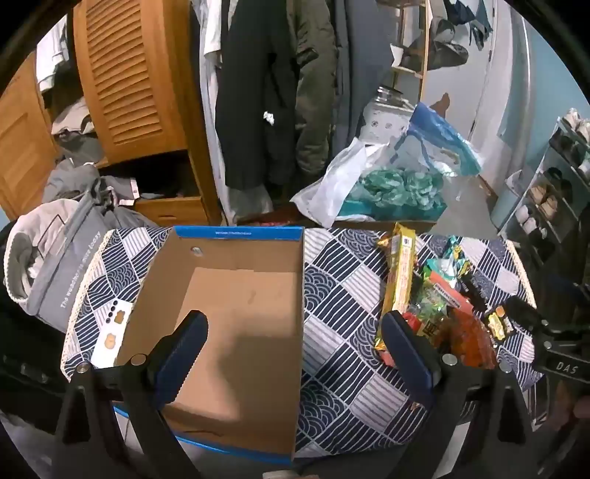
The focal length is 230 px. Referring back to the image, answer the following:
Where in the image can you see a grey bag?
(55, 258)

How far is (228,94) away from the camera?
0.44m

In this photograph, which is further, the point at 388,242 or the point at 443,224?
the point at 443,224

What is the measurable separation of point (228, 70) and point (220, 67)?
57 millimetres

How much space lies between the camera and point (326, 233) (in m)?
0.44

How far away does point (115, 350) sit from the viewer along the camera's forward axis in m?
0.29

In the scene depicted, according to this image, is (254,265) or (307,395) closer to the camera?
(307,395)

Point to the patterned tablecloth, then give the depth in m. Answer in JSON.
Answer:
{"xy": [339, 294], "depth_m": 0.362}

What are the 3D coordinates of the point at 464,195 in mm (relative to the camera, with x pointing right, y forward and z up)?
(1170, 1196, 367)

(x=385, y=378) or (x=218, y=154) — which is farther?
(x=218, y=154)

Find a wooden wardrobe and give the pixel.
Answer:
(125,81)

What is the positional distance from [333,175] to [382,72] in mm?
306

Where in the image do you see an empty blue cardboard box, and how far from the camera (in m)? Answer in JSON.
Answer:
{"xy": [236, 313], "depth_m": 0.359}

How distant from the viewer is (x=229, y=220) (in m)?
0.79

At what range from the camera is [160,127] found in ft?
1.75

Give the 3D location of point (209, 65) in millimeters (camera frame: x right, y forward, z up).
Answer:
(-222, 419, 482)

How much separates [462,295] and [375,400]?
26.6 centimetres

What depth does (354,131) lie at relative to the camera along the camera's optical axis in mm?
518

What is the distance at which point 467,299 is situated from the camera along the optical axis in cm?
33.8

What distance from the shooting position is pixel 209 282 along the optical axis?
0.40 metres

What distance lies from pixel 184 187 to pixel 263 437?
92.8cm
